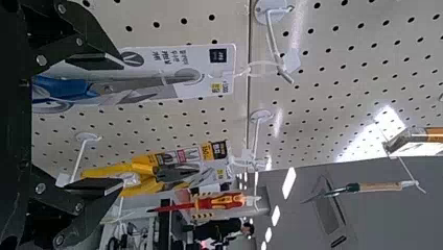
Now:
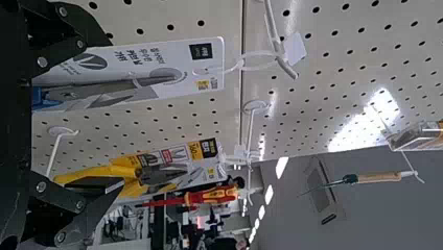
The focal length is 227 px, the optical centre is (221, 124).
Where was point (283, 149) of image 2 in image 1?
[287, 159]
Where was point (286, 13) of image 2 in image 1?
[286, 33]
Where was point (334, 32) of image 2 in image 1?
[328, 50]
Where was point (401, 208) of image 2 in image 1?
[415, 231]
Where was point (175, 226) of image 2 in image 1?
[179, 244]
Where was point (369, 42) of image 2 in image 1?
[359, 58]
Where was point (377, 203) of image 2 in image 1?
[389, 225]
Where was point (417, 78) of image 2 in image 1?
[407, 91]
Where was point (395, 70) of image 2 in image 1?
[386, 83]
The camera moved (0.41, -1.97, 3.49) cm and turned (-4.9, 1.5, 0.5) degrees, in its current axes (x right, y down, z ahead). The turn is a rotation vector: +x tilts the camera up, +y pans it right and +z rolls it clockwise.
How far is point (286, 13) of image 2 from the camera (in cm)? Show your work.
Match in image 1: (286, 33)
Lens distortion: small
Without the rotation = (286, 33) rotated by (4.9, -1.5, -0.5) degrees = (281, 10)
Shift in x = 281 - 286 = -5 px, too small to triangulate
Depth ≈ 21.6 cm
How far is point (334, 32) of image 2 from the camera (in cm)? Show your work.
Match in image 1: (328, 50)
Lens distortion: small
Without the rotation = (328, 50) rotated by (4.9, -1.5, -0.5) degrees = (323, 28)
Shift in x = 323 - 334 = -11 px
Pixels from centre = 323 - 221 = 102 px
Depth = (focal length × move right - pixels from centre × move ahead) / shift = (227 × 0.41 - 102 × 3.49) / (-11) = (93.07 - 355.98) / (-11) = -262.91 / (-11) = 23.9 cm
